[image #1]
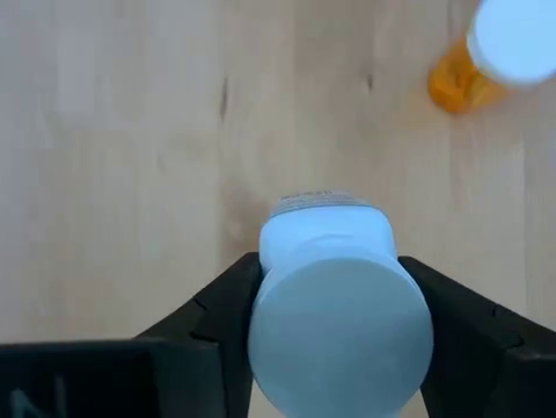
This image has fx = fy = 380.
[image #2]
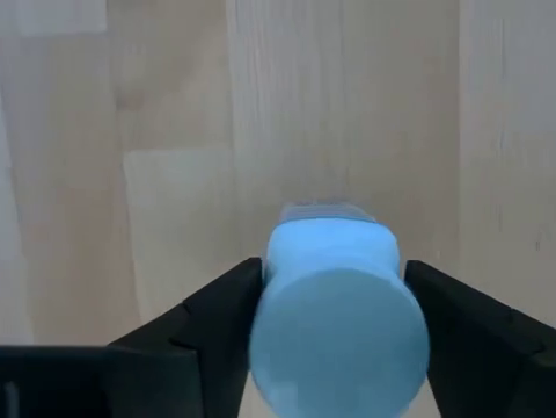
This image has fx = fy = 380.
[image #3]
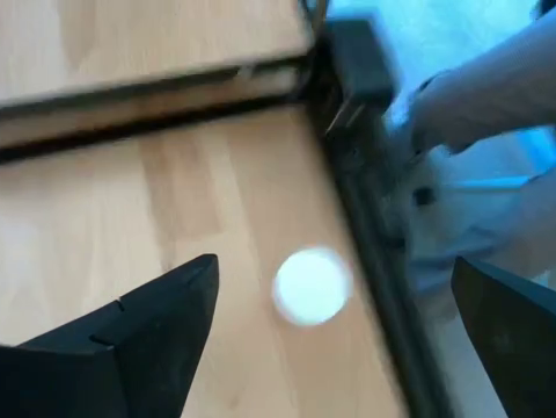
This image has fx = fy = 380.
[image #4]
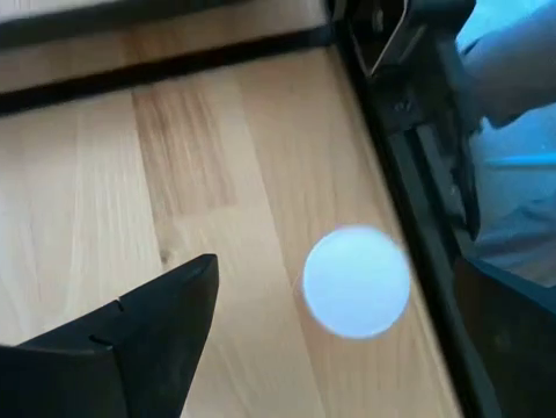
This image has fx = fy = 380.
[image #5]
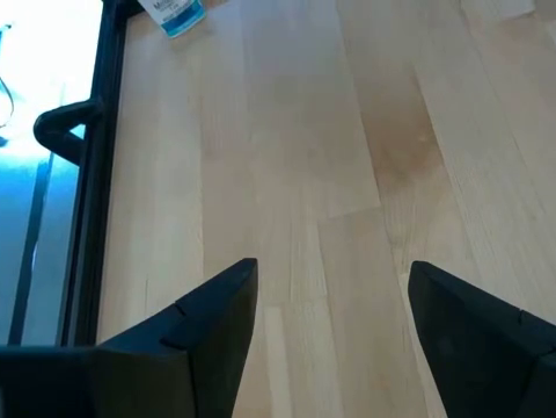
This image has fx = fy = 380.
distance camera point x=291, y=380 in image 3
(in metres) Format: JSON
{"estimate_m": 0.179}
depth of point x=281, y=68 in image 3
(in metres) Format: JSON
{"estimate_m": 0.190}
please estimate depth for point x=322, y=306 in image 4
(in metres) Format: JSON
{"estimate_m": 0.084}
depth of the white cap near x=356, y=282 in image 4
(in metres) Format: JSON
{"estimate_m": 0.085}
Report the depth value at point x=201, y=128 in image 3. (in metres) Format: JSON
{"estimate_m": 0.216}
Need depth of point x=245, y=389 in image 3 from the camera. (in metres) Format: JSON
{"estimate_m": 0.176}
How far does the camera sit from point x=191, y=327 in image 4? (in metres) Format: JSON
{"estimate_m": 0.089}
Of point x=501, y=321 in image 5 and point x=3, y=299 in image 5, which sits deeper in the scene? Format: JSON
{"estimate": "point x=3, y=299 in image 5"}
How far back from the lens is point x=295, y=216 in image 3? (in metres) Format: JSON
{"estimate_m": 0.204}
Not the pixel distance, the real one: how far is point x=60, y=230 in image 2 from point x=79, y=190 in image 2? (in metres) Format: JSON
{"estimate_m": 0.019}
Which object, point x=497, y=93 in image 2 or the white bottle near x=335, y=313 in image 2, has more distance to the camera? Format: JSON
{"estimate": "point x=497, y=93 in image 2"}
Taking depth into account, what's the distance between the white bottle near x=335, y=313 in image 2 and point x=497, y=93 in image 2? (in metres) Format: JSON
{"estimate_m": 0.125}
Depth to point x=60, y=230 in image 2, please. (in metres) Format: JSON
{"estimate_m": 0.166}
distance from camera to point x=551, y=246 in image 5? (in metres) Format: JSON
{"estimate_m": 0.207}
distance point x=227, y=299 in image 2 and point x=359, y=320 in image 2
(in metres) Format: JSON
{"estimate_m": 0.028}
